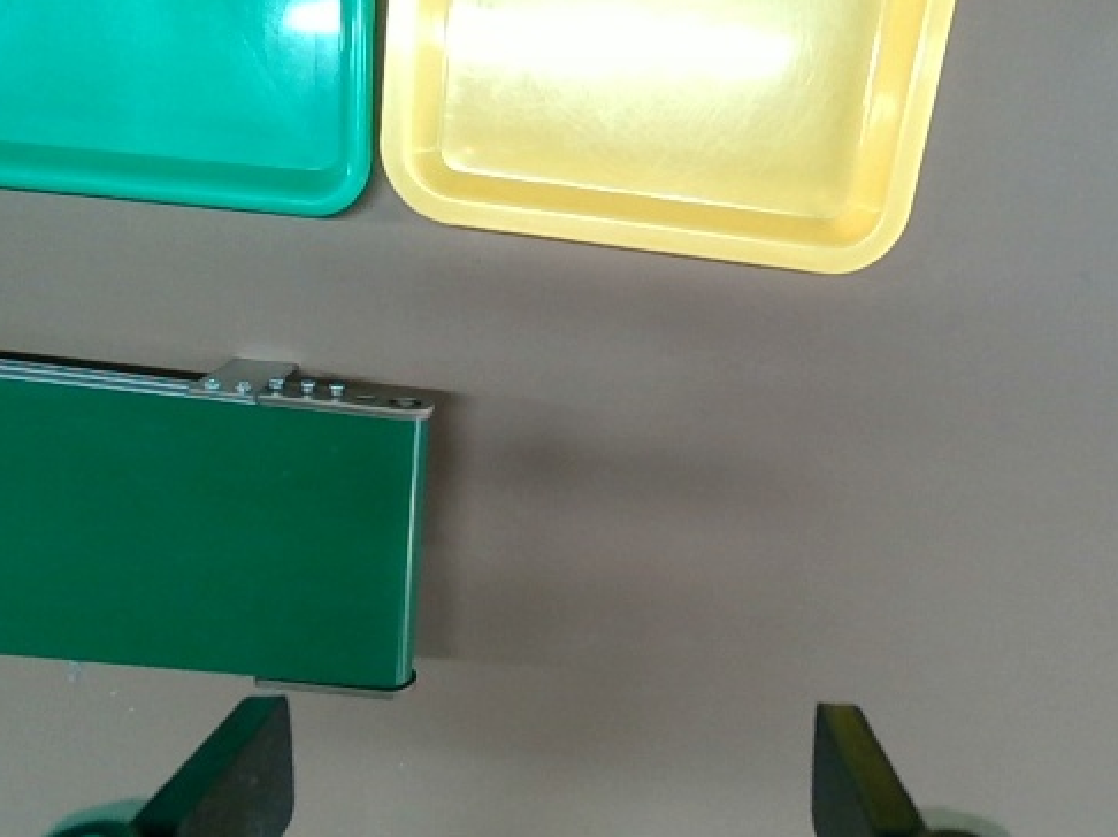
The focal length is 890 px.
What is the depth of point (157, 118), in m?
0.45
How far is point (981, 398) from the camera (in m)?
0.50
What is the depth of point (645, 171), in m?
0.47
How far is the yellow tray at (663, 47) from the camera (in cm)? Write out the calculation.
Physical span ≈ 26.3 cm
Edges: (390, 31), (939, 61)
Span in pixels = sqrt((939 - 390)^2 + (61 - 31)^2) = 550 px
Depth = focal length * physical span / span in pixels = 890 * 26.3 / 550 = 42.6 cm
